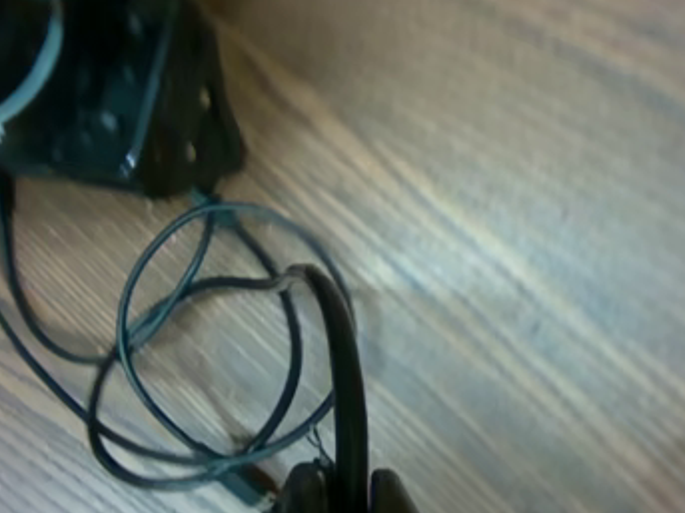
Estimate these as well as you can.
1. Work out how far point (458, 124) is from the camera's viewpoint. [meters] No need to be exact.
The depth is 0.30 m.
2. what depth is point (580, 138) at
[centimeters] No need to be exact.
Depth: 29 cm.
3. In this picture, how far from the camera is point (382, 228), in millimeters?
It's roughly 300 mm from the lens.
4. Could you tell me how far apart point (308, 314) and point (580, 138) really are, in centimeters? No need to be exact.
It's about 15 cm.
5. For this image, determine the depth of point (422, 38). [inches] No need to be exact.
It's about 12 in away.
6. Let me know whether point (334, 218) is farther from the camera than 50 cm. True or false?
false
